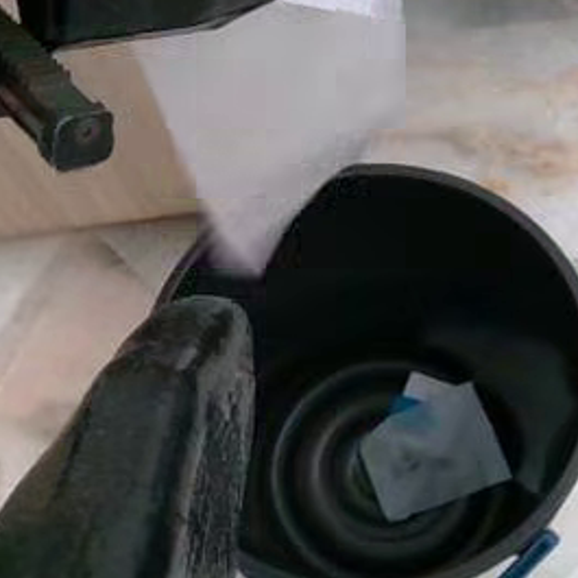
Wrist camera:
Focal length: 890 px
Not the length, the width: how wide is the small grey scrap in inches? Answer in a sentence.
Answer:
To grasp the small grey scrap, the gripper must open about 4.6 inches.
